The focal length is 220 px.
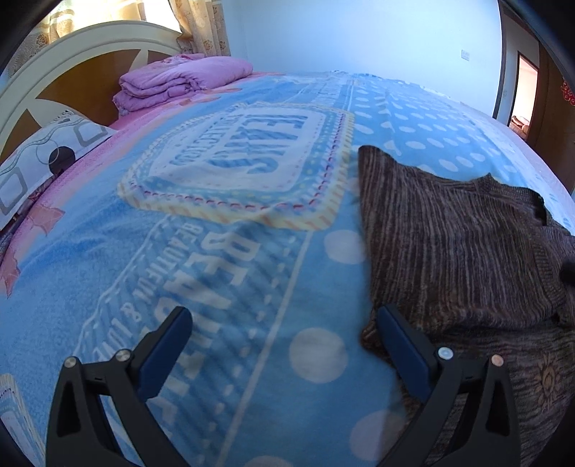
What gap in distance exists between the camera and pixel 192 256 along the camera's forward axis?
138mm

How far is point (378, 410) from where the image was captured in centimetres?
7.3

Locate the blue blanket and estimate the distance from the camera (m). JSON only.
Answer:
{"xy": [215, 280], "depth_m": 0.125}

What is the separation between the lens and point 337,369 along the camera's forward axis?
0.294ft

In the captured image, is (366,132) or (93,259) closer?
(93,259)

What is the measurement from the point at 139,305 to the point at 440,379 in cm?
15.6

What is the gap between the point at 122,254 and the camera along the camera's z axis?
0.469 feet

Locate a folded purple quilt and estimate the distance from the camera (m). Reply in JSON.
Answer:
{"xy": [179, 82], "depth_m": 0.550}

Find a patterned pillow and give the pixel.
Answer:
(47, 154)

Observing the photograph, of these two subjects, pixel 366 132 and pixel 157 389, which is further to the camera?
pixel 366 132

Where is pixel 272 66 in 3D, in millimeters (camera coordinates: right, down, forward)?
(-73, -1650, 1540)

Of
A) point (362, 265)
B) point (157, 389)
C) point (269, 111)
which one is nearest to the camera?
point (157, 389)

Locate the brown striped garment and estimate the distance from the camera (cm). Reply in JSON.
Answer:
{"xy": [459, 244], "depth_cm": 12.4}

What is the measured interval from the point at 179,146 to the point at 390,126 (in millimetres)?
318

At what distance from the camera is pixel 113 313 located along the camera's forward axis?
4.33 inches

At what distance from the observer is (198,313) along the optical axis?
112 mm

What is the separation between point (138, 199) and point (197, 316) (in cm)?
15.5

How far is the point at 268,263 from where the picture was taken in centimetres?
13.2

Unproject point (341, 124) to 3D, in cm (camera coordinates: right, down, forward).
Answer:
(8.6, -17.1, 27.0)

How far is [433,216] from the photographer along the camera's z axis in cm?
14.4

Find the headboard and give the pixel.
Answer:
(65, 72)

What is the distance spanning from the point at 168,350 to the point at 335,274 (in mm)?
96
